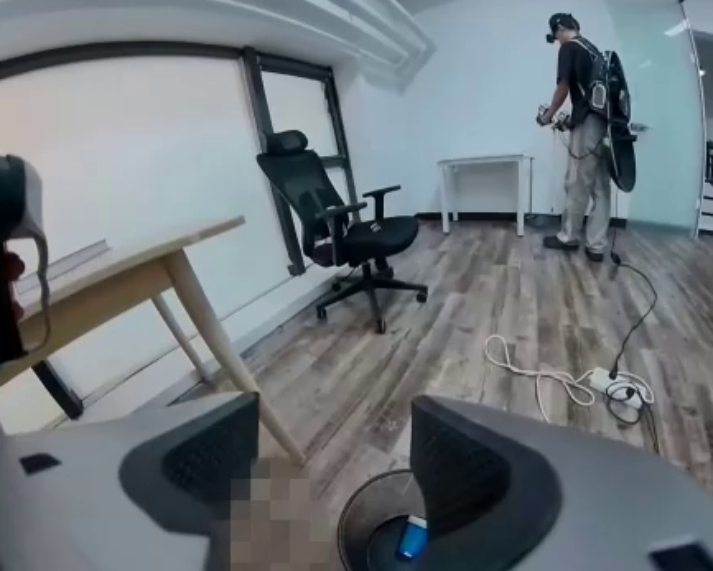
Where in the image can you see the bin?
(363, 550)

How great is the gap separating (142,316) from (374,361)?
4.081 ft

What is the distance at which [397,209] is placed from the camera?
8.950ft

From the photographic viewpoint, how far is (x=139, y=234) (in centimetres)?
100.9

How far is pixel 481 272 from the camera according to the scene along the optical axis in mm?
1675

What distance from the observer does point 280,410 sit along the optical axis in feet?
2.926

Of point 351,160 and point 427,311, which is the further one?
point 351,160

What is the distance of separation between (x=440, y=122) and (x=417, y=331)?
8.282ft

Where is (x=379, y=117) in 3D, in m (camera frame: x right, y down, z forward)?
(0.252, -1.658, 2.168)

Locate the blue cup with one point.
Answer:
(412, 537)

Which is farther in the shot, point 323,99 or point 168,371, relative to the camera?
point 323,99

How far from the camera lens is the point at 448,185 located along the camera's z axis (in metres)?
2.819

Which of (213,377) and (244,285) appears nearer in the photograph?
(213,377)

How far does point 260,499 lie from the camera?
1.904 ft

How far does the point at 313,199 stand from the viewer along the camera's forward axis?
1344 mm

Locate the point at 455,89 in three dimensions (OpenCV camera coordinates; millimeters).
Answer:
(1126, -2126, 2203)

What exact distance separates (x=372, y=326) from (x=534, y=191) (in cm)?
241.8

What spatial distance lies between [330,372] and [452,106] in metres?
2.938

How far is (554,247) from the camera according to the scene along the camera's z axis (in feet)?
5.942
